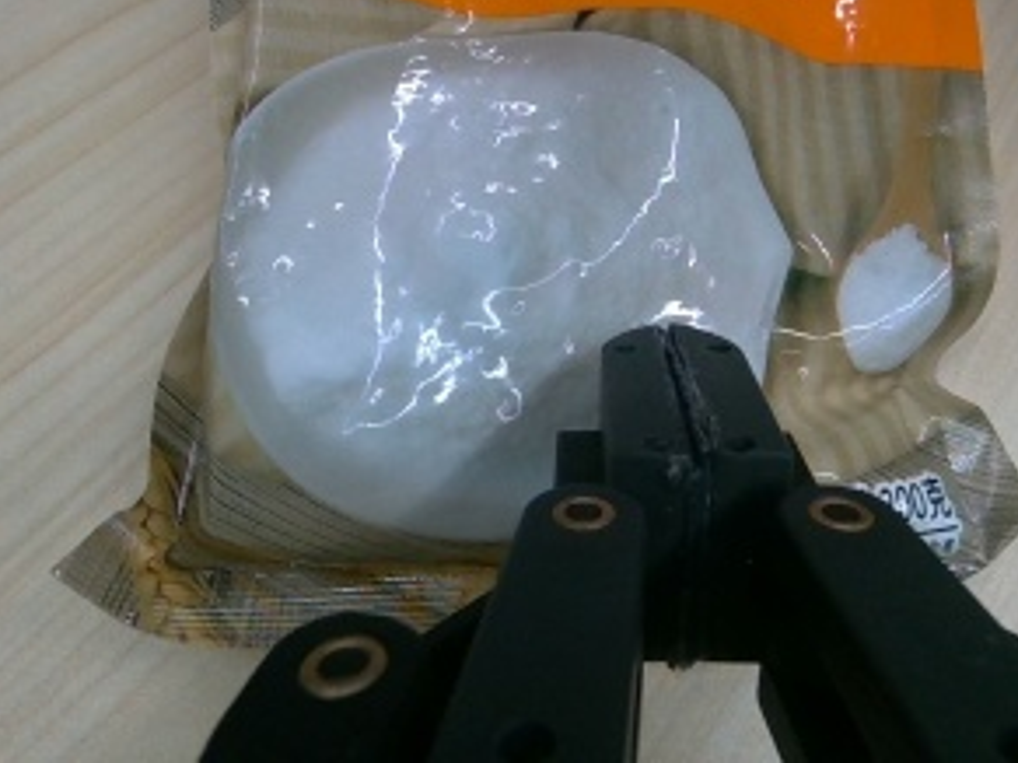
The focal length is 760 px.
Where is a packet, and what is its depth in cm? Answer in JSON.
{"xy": [813, 22], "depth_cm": 14.3}
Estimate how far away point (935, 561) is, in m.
0.063
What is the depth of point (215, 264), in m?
0.108
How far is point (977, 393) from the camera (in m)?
0.149
